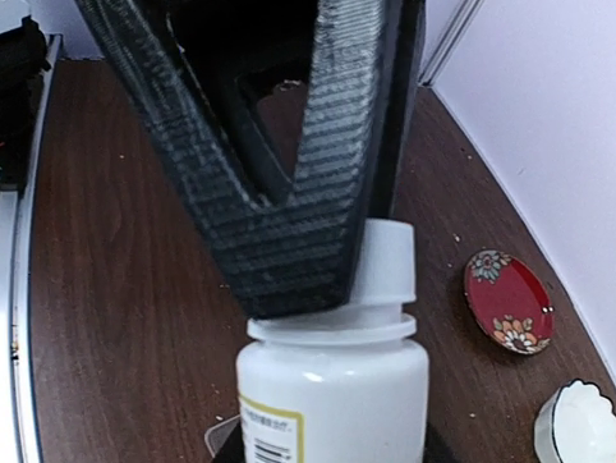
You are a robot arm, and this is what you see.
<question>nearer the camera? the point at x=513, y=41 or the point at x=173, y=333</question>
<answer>the point at x=173, y=333</answer>
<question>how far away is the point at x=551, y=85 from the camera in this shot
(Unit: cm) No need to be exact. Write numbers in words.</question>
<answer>sixty-two centimetres</answer>
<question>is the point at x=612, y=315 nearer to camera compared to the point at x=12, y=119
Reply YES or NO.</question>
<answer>NO</answer>
